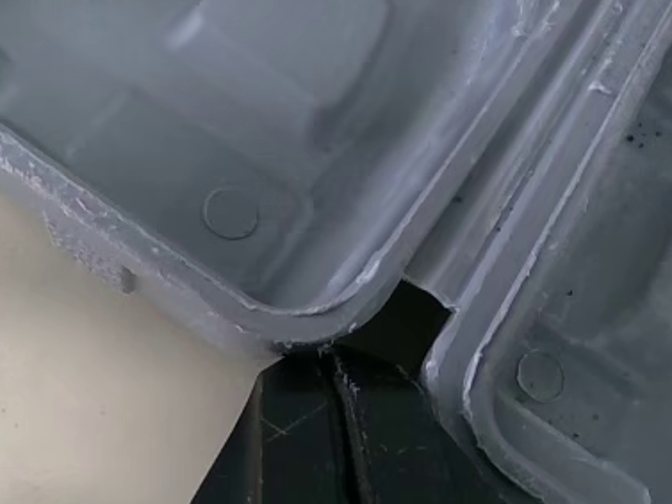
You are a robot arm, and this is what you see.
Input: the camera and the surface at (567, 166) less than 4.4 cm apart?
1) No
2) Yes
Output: 1
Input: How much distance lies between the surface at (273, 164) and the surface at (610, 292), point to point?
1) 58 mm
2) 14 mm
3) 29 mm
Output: 1
